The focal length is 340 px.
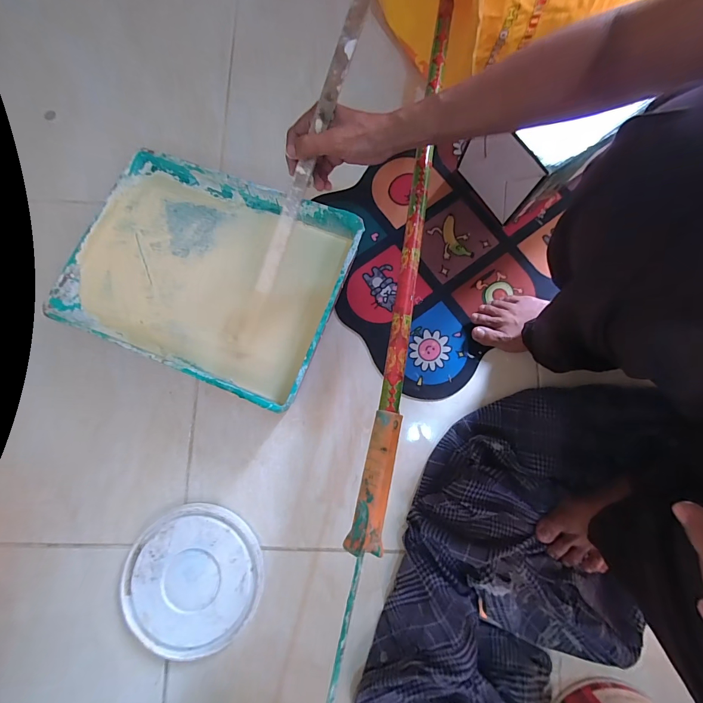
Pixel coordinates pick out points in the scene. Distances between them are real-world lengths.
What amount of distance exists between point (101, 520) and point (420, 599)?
16.95 inches

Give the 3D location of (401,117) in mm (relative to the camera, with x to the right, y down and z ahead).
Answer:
(52, -245, 362)

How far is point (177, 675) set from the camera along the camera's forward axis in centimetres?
42.9

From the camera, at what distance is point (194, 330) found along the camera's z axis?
0.48m

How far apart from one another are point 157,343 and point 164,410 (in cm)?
9.7

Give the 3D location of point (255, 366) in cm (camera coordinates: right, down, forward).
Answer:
(-13.3, 2.1, 48.0)

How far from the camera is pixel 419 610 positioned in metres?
0.42

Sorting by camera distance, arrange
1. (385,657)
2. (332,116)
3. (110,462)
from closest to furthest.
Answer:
(332,116) < (385,657) < (110,462)

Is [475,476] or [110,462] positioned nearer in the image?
[475,476]

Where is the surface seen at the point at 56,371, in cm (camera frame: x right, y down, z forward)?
(-42.8, 2.9, 50.1)

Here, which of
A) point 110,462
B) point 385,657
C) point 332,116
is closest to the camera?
point 332,116

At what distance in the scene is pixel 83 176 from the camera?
0.68 meters

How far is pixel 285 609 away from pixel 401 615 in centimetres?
14.9

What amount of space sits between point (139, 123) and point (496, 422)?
2.575 feet

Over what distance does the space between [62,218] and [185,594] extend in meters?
0.57

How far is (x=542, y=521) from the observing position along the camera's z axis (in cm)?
46.1

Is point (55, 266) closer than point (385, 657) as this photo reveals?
No

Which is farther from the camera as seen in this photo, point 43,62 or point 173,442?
point 43,62

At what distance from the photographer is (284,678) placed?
432mm

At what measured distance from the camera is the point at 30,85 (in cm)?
65.3

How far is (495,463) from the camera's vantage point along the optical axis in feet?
1.51

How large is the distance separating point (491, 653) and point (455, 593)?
0.11 m

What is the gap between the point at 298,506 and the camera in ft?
1.55
